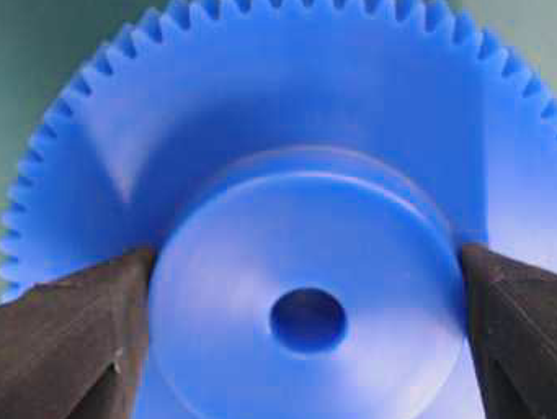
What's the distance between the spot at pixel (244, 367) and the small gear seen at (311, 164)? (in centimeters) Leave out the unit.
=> 3.4
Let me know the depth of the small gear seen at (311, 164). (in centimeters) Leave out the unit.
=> 15.4
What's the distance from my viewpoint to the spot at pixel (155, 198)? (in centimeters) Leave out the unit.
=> 16.8
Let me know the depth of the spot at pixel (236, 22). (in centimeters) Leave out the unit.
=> 15.8
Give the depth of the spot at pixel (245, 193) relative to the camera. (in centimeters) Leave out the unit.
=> 15.2
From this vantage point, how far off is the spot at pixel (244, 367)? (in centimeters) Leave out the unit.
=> 16.3
